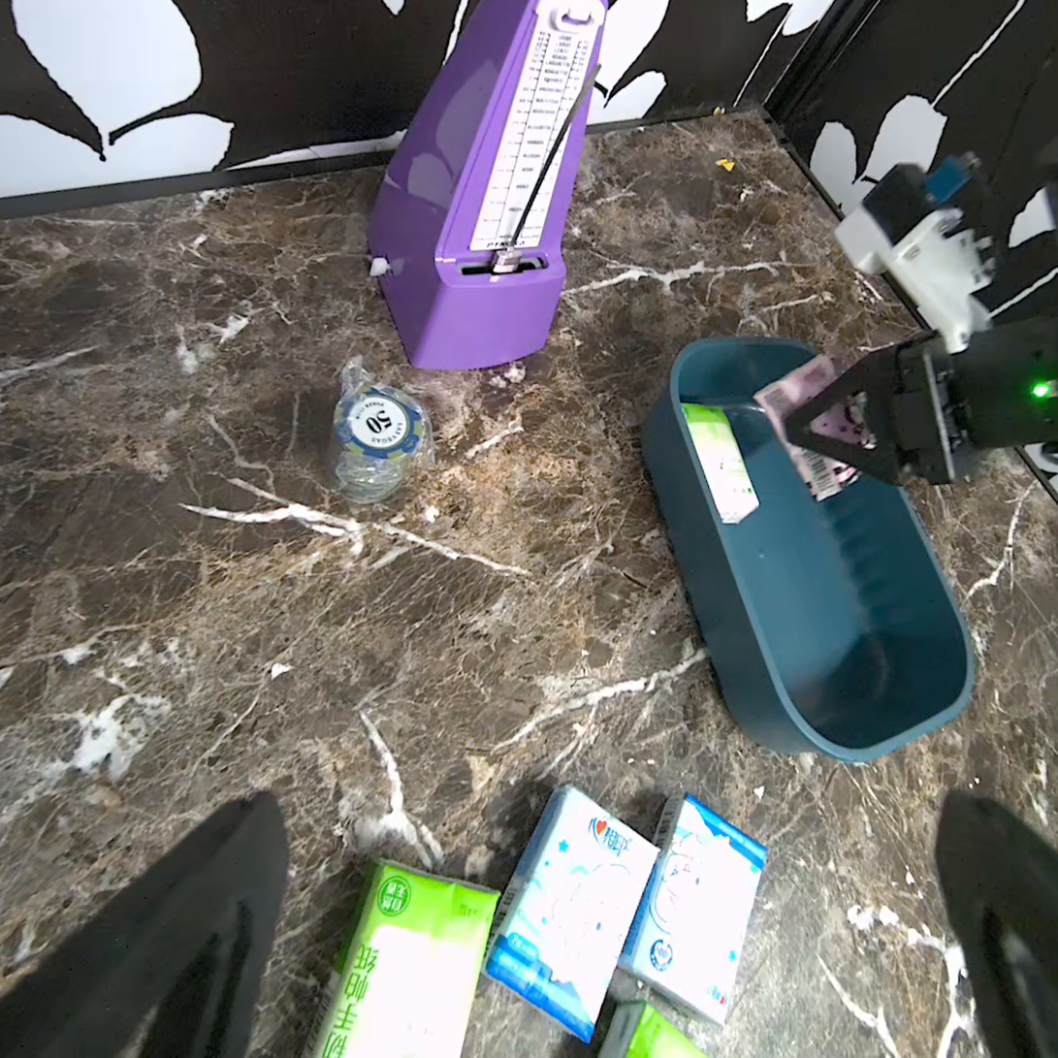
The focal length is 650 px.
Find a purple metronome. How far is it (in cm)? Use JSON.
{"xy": [468, 215], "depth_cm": 33.9}
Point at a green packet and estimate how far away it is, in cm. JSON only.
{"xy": [417, 946], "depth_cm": 25.2}
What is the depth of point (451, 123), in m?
0.32
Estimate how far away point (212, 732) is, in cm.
27.5
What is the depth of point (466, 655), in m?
0.33
